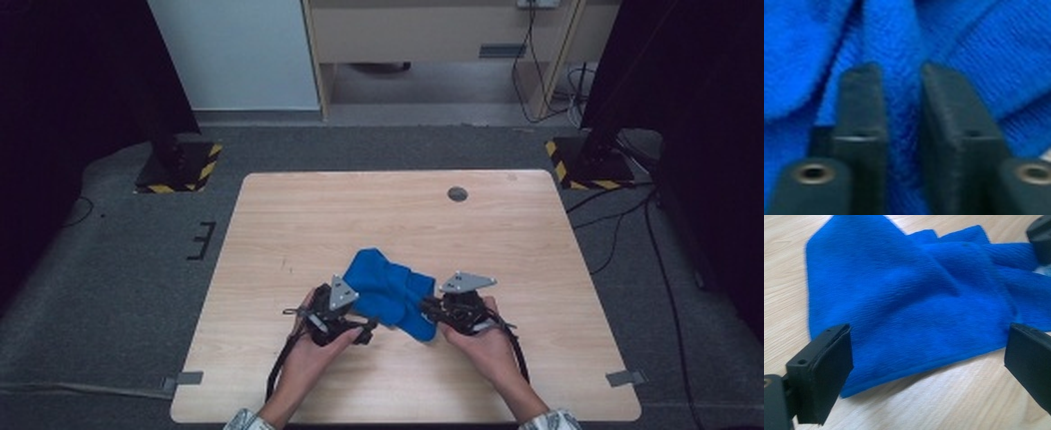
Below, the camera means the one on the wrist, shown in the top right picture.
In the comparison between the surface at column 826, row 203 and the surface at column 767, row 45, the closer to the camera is the surface at column 826, row 203.
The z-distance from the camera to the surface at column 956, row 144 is 0.08 metres.
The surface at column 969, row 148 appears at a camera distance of 0.08 metres.
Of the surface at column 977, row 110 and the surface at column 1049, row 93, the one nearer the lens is the surface at column 977, row 110.
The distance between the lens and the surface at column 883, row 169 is 0.08 metres.
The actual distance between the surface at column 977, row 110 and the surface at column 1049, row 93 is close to 0.06 metres.
